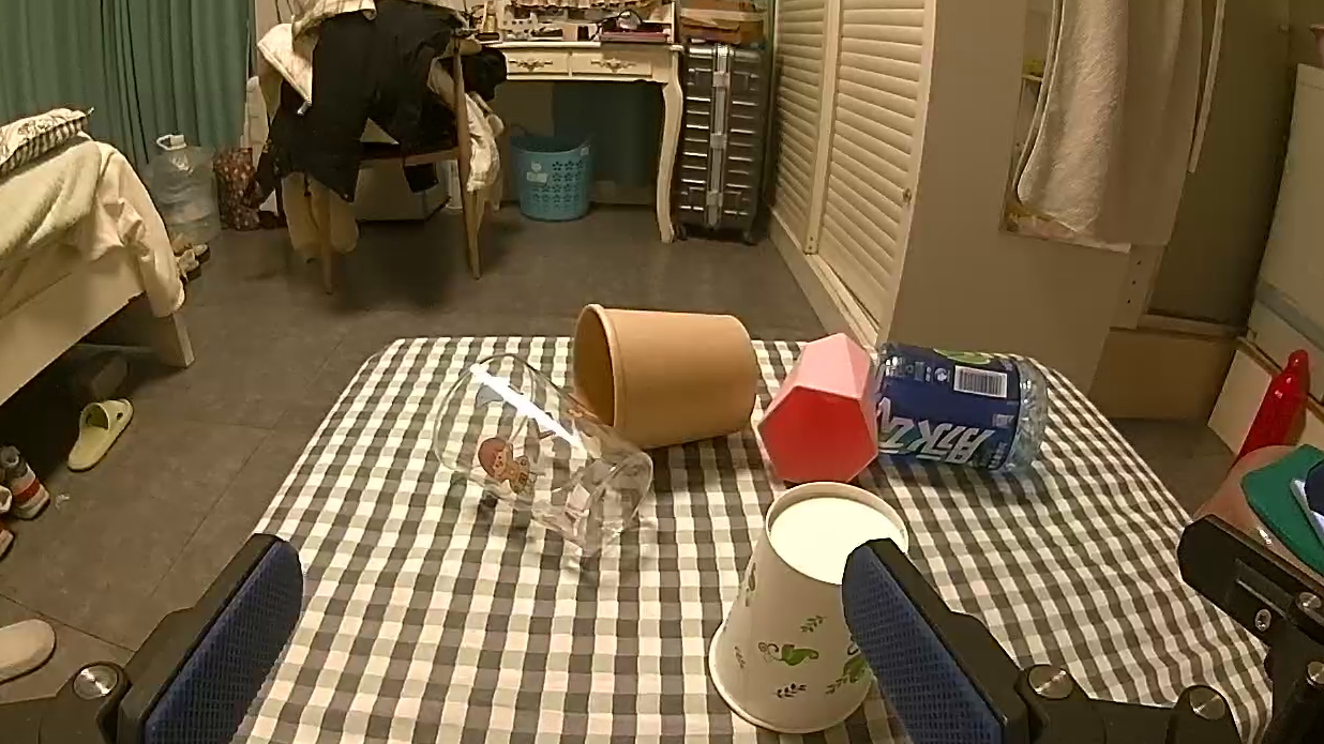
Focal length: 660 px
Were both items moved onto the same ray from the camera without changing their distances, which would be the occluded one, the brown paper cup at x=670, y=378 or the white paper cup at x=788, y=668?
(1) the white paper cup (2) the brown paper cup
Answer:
(2) the brown paper cup
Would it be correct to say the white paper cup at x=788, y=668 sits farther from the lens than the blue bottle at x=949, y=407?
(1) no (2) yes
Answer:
(1) no
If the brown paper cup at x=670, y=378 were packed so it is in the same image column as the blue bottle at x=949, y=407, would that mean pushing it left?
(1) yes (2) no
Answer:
(2) no
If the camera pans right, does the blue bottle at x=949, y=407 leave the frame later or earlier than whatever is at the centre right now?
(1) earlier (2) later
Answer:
(2) later
